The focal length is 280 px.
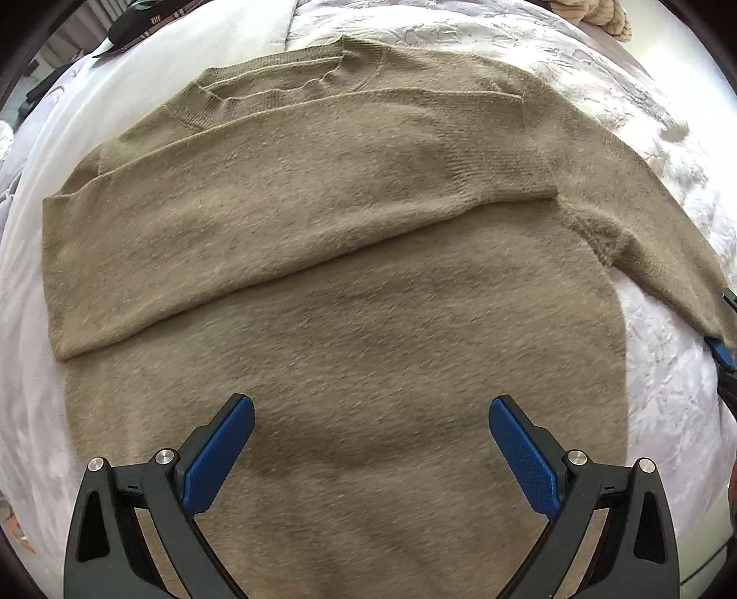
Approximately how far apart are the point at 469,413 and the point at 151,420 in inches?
6.09

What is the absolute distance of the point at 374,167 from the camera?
0.407 ft

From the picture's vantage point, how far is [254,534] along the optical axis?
9.7 centimetres

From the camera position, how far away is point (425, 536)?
0.10 m

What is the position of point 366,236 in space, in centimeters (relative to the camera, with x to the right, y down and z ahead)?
(-0.1, -3.4, 12.2)

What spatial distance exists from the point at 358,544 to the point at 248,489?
0.185ft

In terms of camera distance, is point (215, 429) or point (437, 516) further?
point (437, 516)

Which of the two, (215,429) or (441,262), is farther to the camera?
(441,262)

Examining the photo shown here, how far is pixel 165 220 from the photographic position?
12.1cm

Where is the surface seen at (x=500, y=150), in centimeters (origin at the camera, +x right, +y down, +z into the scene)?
(7.6, -9.4, 13.2)

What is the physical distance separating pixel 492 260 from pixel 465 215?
0.03 m

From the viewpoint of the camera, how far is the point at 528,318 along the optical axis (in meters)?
0.12

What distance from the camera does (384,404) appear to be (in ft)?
0.36

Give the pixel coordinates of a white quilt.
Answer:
(668, 415)

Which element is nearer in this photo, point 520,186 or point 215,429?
point 215,429

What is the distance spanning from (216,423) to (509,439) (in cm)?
10.5

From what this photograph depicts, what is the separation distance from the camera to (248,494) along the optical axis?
0.335 ft

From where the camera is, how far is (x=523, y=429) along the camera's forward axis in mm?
80
